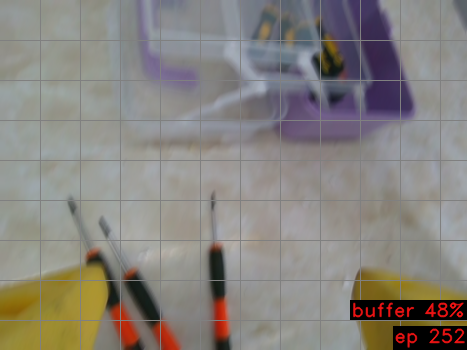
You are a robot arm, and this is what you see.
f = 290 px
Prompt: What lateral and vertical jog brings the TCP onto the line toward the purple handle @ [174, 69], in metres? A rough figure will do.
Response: Left 0.06 meters, then up 0.04 meters

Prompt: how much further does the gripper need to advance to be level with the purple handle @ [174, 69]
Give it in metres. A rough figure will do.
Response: 0.26 meters

